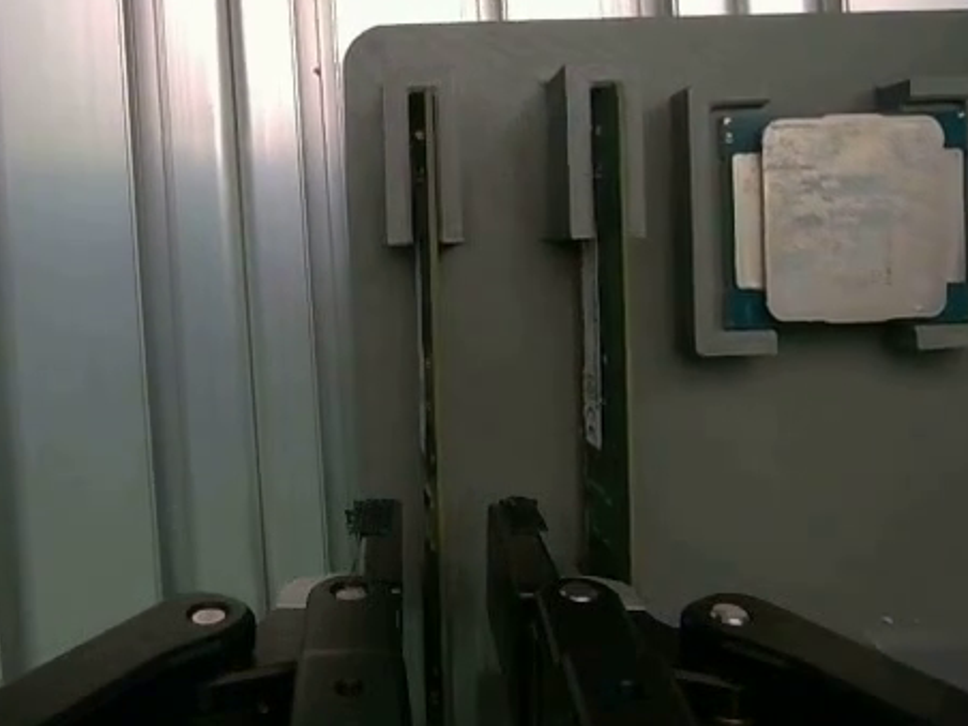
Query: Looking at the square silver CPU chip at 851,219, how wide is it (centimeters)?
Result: approximately 4.2 cm
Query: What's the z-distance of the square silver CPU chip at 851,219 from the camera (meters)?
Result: approximately 0.174 m
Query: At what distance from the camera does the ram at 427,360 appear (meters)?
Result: approximately 0.178 m
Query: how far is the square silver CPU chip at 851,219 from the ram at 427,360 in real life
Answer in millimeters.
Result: approximately 93 mm
